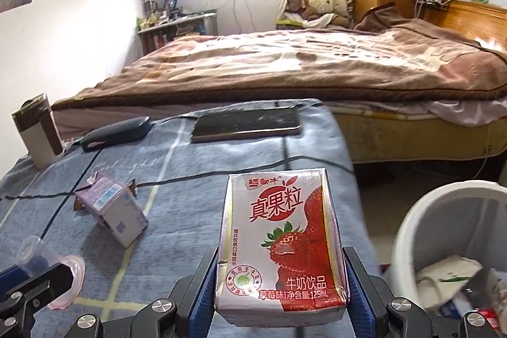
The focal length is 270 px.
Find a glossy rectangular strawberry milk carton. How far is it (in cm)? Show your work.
Location: (280, 267)
Opposite edges: (218, 253), (340, 245)
Size in pixels = sqrt((340 - 218)**2 + (253 - 245)**2) = 122 px
Actual size ~ 5.0 cm
Depth = focal length * actual size / size in pixels = 270 * 5.0 / 122 = 11.1 cm
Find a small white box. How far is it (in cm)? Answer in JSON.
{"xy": [112, 204], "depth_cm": 19.5}
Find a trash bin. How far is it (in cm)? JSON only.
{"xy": [484, 222], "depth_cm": 24.6}
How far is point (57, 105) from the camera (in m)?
0.623
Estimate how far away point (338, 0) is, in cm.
212.7
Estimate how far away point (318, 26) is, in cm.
205.8
